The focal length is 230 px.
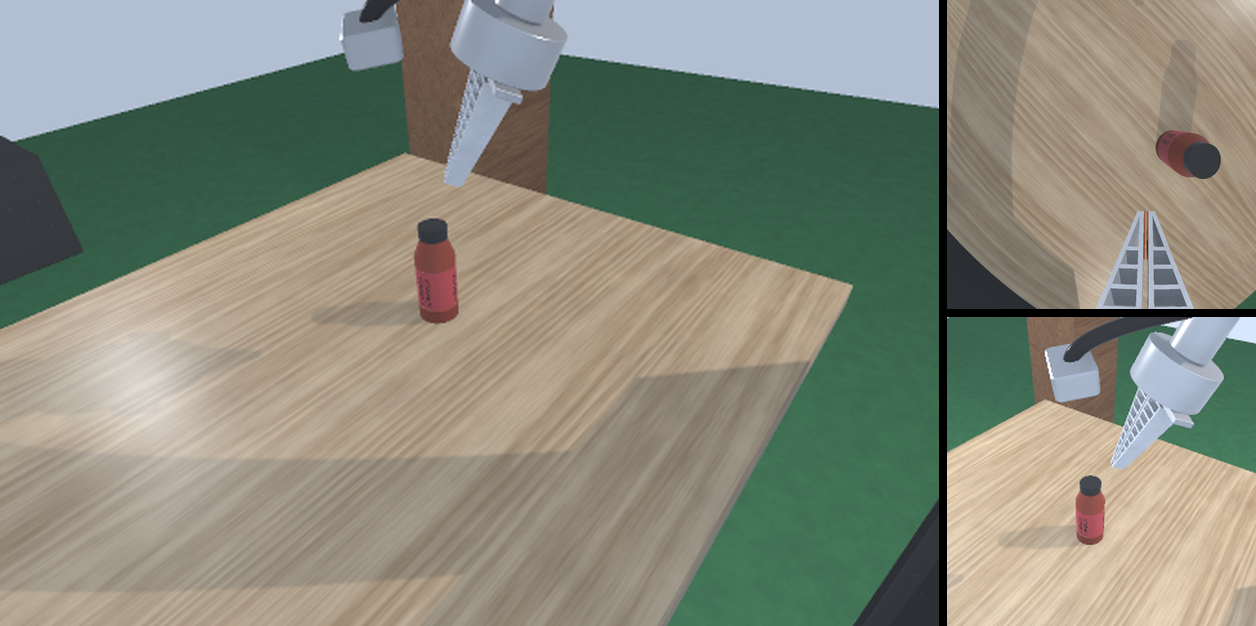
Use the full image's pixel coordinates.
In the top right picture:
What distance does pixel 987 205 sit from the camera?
0.304 meters

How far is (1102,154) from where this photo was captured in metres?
0.287

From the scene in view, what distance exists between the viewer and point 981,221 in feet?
1.012

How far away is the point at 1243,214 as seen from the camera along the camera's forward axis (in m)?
0.290

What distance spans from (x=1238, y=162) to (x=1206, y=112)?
85 mm

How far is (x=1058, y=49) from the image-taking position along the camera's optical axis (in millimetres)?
271

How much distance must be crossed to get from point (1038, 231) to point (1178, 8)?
358 millimetres

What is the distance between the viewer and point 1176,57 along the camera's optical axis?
10.45 inches

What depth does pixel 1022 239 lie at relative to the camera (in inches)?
12.15

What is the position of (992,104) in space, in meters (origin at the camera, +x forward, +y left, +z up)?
(0.284, 0.146, 0.065)

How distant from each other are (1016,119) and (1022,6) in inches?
6.13

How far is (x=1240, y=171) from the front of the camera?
0.923 feet

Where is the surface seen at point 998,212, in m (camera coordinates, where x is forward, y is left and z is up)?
(0.305, 0.148, -0.081)

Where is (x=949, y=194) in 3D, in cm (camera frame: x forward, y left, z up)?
(30.6, 23.7, -6.0)

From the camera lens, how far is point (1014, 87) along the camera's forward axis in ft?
0.919
